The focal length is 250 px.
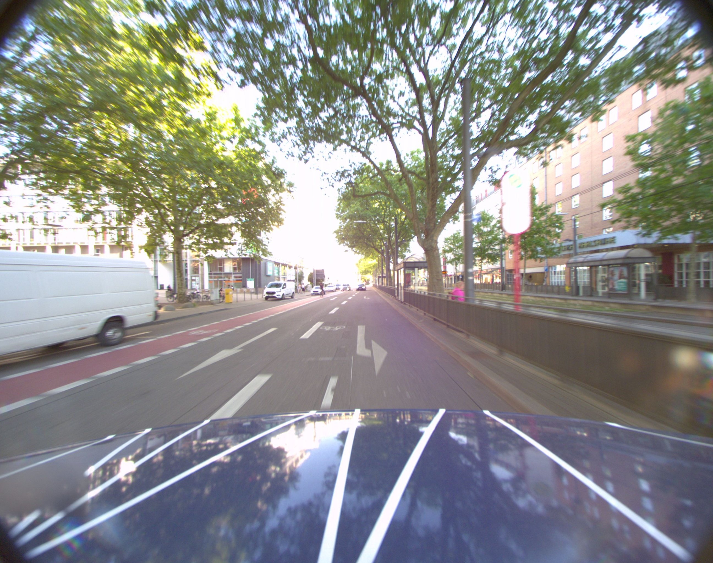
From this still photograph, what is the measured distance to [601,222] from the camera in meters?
30.7

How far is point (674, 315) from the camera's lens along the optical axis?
11150 mm

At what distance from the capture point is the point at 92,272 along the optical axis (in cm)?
677

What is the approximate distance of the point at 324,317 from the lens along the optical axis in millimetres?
12657

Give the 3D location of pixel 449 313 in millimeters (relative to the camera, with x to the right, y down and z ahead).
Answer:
(2541, 818, 6952)

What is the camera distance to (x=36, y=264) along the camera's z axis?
5.67 m

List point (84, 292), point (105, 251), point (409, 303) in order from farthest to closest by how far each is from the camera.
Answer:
point (105, 251) → point (409, 303) → point (84, 292)

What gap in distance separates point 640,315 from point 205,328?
19.5 m

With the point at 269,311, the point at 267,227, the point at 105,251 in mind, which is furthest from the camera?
the point at 105,251

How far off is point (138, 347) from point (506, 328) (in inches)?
383

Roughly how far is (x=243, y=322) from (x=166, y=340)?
3540 millimetres

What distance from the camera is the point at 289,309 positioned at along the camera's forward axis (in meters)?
17.5

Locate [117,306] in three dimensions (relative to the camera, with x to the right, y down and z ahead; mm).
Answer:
(-7005, 639, 7280)

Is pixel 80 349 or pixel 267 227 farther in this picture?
pixel 267 227

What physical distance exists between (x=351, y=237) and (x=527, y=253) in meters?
19.7

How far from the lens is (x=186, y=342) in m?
7.98

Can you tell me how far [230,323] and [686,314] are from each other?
65.8 feet

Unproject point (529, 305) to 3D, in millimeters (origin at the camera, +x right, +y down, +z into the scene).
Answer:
(11616, 1437, 16917)

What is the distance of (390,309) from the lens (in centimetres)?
1519

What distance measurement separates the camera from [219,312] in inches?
652

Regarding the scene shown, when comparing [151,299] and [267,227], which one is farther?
[267,227]

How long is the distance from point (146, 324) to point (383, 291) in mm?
29093

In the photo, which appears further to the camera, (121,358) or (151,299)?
(151,299)
